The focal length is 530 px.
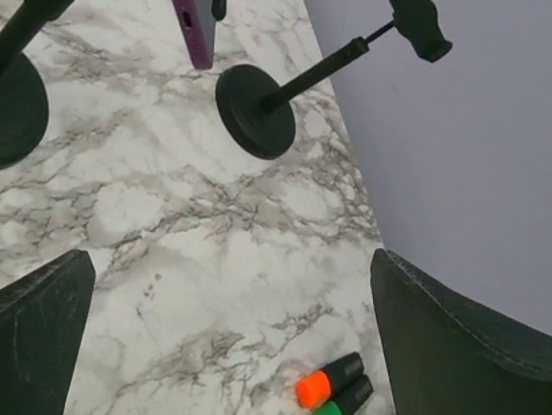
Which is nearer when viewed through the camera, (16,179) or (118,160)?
(16,179)

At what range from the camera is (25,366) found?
105 millimetres

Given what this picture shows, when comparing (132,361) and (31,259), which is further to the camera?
(132,361)

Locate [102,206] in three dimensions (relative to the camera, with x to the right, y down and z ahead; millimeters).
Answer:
(-137, -1, 415)

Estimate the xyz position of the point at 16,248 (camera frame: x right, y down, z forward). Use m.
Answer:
(-0.176, 0.028, 0.354)

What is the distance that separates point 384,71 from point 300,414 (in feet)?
1.539

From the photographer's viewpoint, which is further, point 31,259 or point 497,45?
point 497,45

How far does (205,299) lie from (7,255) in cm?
17.1

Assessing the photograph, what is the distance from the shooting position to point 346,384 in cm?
54.6

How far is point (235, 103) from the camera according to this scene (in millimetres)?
558

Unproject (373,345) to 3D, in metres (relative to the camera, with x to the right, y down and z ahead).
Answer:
(0.113, 0.160, 0.625)

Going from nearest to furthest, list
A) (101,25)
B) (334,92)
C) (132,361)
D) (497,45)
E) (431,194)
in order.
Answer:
1. (132,361)
2. (101,25)
3. (497,45)
4. (431,194)
5. (334,92)

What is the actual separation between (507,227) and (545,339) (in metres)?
0.605

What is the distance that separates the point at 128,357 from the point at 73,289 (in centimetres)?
27.8

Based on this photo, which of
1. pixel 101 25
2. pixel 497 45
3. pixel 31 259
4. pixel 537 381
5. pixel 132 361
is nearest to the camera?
pixel 537 381

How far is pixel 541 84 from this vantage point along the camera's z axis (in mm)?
614

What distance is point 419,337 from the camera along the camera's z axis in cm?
10.9

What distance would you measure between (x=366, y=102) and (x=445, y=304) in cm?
68.5

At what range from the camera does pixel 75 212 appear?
397 millimetres

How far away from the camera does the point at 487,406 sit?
0.079m

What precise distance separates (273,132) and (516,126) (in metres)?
0.290

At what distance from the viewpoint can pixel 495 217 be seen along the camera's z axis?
0.653 meters

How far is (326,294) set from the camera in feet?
1.937
